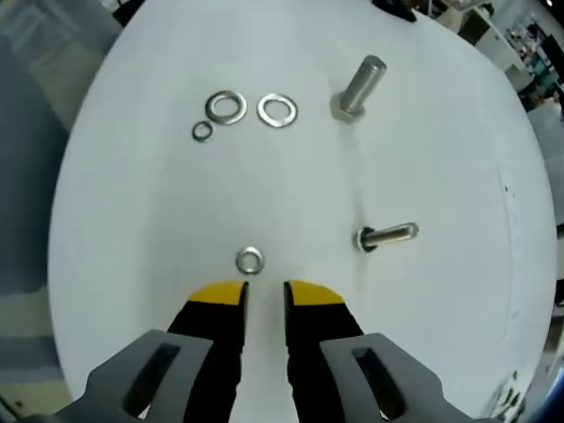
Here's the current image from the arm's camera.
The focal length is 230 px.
Exceeds 1.9 cm in width: the small washer located at <278, 123>? (yes/no) -> Yes
please estimate depth for the small washer located at <278, 123>
Measure in centimetres. A rough figure will do. Tell me briefly. -> The estimated depth of the small washer located at <278, 123> from the camera is 18 cm.
